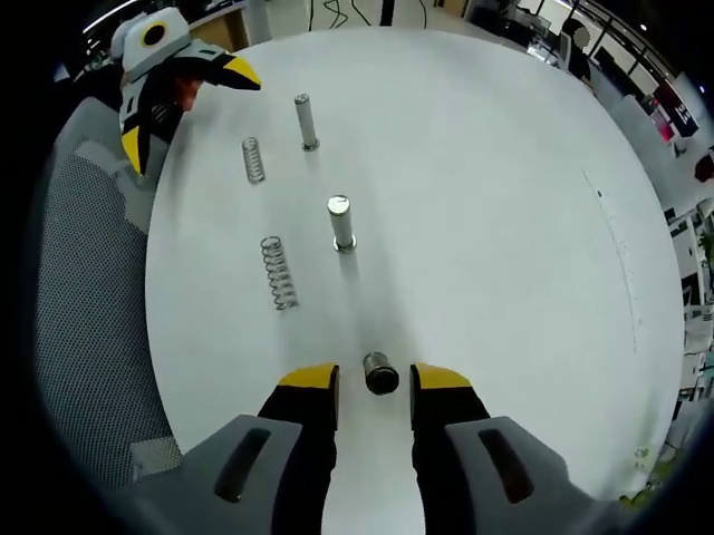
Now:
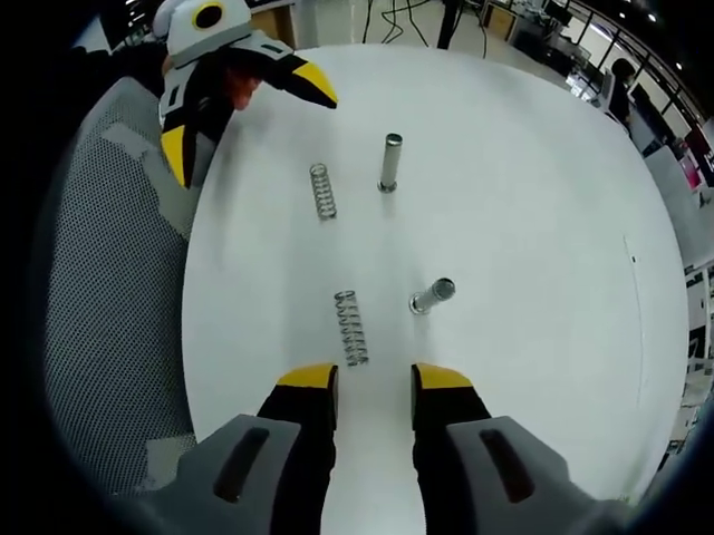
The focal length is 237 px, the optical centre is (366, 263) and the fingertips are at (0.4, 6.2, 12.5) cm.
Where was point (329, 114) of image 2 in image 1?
[264, 97]
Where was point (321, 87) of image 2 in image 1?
[247, 74]
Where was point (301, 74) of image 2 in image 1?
[231, 67]
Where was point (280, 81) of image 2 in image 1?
[216, 78]
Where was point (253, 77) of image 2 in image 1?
[195, 79]
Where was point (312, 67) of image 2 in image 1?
[240, 60]
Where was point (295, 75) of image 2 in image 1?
[225, 69]
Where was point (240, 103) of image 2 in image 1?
[186, 103]
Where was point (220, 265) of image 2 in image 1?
[175, 249]
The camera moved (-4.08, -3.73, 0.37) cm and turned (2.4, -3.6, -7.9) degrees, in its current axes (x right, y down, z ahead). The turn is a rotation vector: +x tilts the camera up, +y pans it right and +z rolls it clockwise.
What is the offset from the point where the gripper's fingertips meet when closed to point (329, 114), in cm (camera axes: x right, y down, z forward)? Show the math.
In image 1: (264, 97)
Lens distortion: too large to triangulate
Depth ≈ 23.7 cm
Right of the camera ≈ -4.3 cm
Down from the camera ≈ -17.7 cm
Offset = (right, down, depth) - fingertips = (-4.3, -17.7, 23.7) - (0.4, 6.2, 12.5) = (-4.7, -23.9, 11.2) cm
Would the fingertips close on that exact spot? no
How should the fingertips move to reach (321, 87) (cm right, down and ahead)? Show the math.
In image 1: (247, 74)
Lens distortion: too large to triangulate
Depth ≈ 13.9 cm
Right of the camera ≈ -3.3 cm
Down from the camera ≈ -13.2 cm
Offset = (right, down, depth) - fingertips = (-3.3, -13.2, 13.9) - (0.4, 6.2, 12.5) = (-3.7, -19.4, 1.4) cm
Would the fingertips close on that exact spot? no
